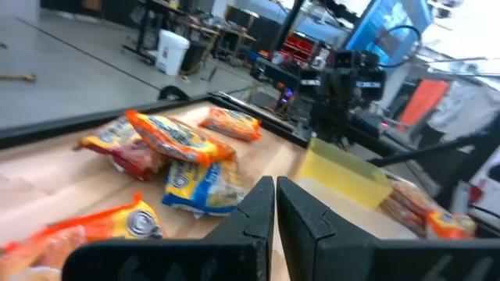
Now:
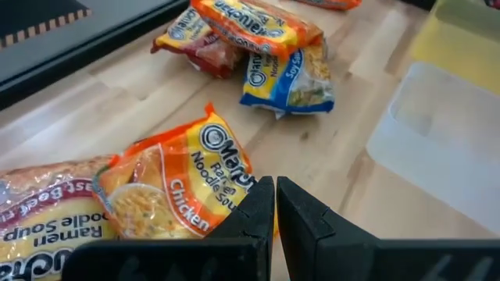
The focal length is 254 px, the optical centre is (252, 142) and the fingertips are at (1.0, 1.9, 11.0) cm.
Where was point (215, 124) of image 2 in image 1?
[143, 210]
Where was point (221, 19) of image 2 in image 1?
[153, 130]
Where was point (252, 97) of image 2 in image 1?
[175, 197]
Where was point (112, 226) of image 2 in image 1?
out of view
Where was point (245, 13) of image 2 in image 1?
[174, 129]
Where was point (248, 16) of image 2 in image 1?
[177, 131]
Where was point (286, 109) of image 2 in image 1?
[204, 210]
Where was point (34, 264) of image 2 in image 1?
out of view
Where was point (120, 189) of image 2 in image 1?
[18, 274]
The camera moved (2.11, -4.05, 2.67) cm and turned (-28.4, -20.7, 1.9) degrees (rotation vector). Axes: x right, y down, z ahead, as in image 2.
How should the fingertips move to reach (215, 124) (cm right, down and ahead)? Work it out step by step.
Match in image 1: (143, 210)
Lens distortion: small
Without the rotation = (143, 210) rotated by (28.4, 20.7, -1.9) degrees = (243, 82)
Parallax in y = 82 − 124 = -42 px
Pixels from centre = 82 − 142 = -60 px
Depth = (focal length × move down − pixels from centre × move ahead) / parallax = (254 × (-4.05) − (-60) × 2.67) / (-42) = (-1028.7 − (-160.2)) / (-42) = -868.5 / (-42) = 20.7 cm
Right of the camera = (x − centre x) × depth / focal length = (215 − 252) × 20.7 / 254 = -3.0 cm
Down from the camera = (y − centre y) × depth / focal length = (124 − 142) × 20.7 / 254 = -1.5 cm
From the fingertips = (right, down, depth) − fingertips = (-3.0, -1.5, 20.7) − (1.0, 1.9, 11.0) = (-4.0, -3.4, 9.7) cm
Between the fingers? no
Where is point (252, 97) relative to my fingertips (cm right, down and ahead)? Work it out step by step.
Match in image 1: (175, 197)
Lens distortion: small
Without the rotation = (175, 197) rotated by (28.4, 20.7, -1.9) degrees = (270, 68)
Parallax in y = 68 − 97 = -29 px
Pixels from centre = 68 − 142 = -74 px
Depth = (focal length × move down − pixels from centre × move ahead) / parallax = (254 × (-4.05) − (-74) × 2.67) / (-29) = (-1028.7 − (-197.58)) / (-29) = -831.12 / (-29) = 28.7 cm
Right of the camera = (x − centre x) × depth / focal length = (252 − 252) × 28.7 / 254 = 0.0 cm
Down from the camera = (y − centre y) × depth / focal length = (97 − 142) × 28.7 / 254 = -5.1 cm
From the fingertips = (right, down, depth) − fingertips = (0.0, -5.1, 28.7) − (1.0, 1.9, 11.0) = (-1.0, -7.0, 17.7) cm
Between the fingers? no
